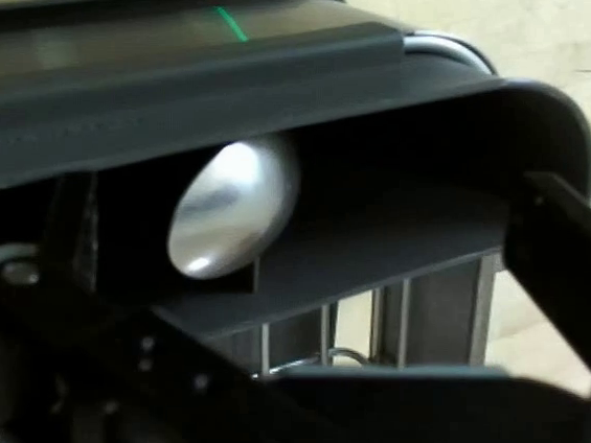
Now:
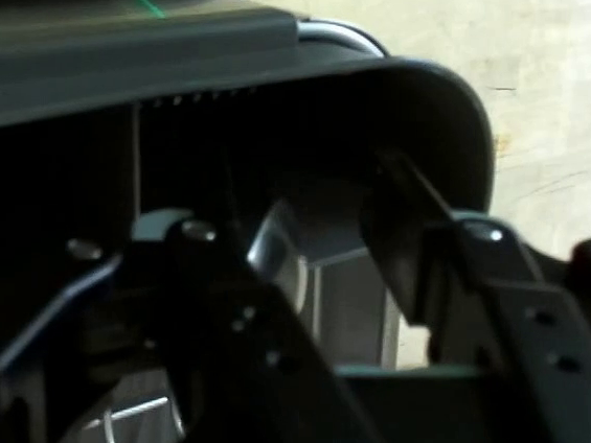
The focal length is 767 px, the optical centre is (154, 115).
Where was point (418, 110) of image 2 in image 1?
[520, 122]
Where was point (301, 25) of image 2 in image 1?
[406, 40]
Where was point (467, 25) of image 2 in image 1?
[556, 9]
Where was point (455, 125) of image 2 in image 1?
[557, 139]
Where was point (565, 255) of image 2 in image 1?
out of view
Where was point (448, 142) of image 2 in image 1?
[548, 153]
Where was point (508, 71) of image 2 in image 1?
out of view
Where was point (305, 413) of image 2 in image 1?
on the gripper
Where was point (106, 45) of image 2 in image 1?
[226, 69]
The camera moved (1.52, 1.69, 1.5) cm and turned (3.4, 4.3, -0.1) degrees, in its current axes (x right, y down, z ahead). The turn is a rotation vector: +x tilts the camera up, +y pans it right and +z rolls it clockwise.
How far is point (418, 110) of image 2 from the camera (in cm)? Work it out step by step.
Same point in image 1: (520, 122)
Lens distortion: small
With the camera's turn undone = (520, 122) rotated by (-3.4, -4.3, 0.1) degrees = (452, 167)
Parallax in y = 167 - 110 = 57 px
Pixels from centre = 167 - 115 = 52 px
Depth = (focal length * move down - pixels from centre * move ahead) / parallax = (767 * 1.69 - 52 * 1.5) / 57 = (1296.23 - 78) / 57 = 1218.23 / 57 = 21.4 cm
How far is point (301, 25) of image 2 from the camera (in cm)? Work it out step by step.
Same point in image 1: (406, 40)
Lens distortion: small
With the camera's turn undone = (406, 40) rotated by (-3.4, -4.3, 0.1) degrees = (343, 87)
Parallax in y = 87 - 25 = 62 px
Pixels from centre = 87 - 115 = -28 px
Depth = (focal length * move down - pixels from centre * move ahead) / parallax = (767 * 1.69 - (-28) * 1.5) / 62 = (1296.23 - (-42)) / 62 = 1338.23 / 62 = 21.6 cm
